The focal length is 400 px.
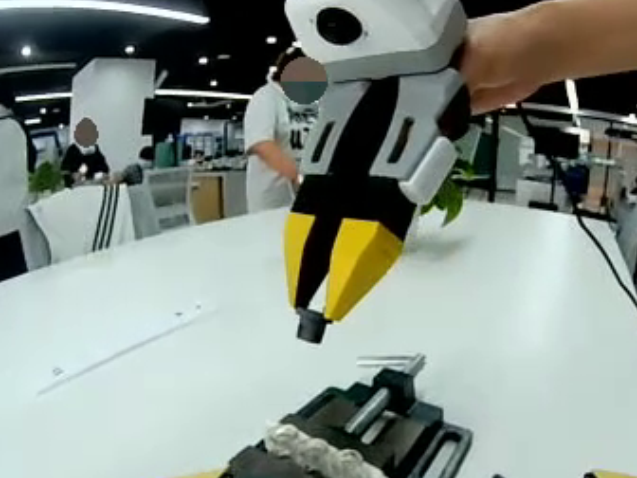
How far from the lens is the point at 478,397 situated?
0.323m

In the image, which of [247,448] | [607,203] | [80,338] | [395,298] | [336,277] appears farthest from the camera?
[607,203]

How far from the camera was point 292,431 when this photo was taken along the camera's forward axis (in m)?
0.223

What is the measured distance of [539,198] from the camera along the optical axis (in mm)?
4817

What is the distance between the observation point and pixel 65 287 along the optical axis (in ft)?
2.247

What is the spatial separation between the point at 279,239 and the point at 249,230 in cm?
15.3

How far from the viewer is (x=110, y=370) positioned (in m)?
0.390

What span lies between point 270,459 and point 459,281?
53.2 centimetres

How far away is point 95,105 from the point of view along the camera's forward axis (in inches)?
194.40

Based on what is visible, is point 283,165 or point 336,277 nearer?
point 336,277

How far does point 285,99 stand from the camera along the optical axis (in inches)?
67.86

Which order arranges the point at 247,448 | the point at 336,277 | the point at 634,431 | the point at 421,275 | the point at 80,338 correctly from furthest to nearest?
the point at 421,275 → the point at 80,338 → the point at 634,431 → the point at 247,448 → the point at 336,277

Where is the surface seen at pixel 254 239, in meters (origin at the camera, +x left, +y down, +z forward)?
(0.159, -0.001, 0.995)

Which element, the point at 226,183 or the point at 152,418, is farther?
the point at 226,183

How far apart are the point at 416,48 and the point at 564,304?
53.5 cm

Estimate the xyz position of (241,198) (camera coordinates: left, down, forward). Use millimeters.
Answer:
(954, -515, 4892)

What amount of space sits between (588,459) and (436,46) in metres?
0.303

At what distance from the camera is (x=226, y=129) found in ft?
20.497

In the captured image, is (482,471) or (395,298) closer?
(482,471)

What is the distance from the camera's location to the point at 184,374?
15.19 inches

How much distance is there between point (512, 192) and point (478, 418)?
5.519 m

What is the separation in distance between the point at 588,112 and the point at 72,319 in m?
6.989

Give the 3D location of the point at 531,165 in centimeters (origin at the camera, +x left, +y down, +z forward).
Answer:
(-290.9, -112.2, 499.0)
